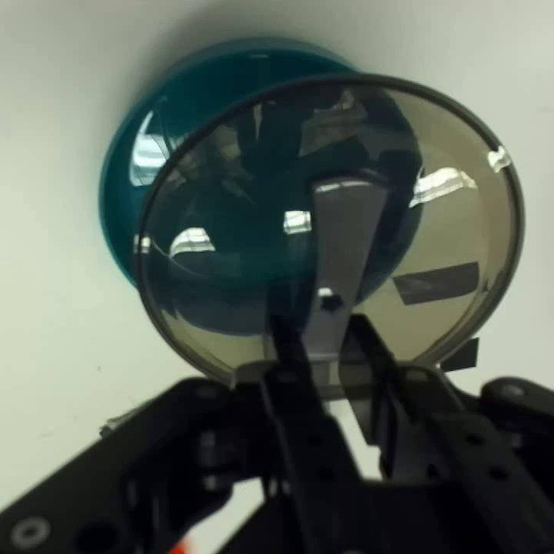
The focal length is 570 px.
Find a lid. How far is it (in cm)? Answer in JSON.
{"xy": [334, 207], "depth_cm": 14.4}
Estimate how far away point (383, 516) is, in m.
0.084
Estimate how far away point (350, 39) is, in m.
0.193
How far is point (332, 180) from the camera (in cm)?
14.3
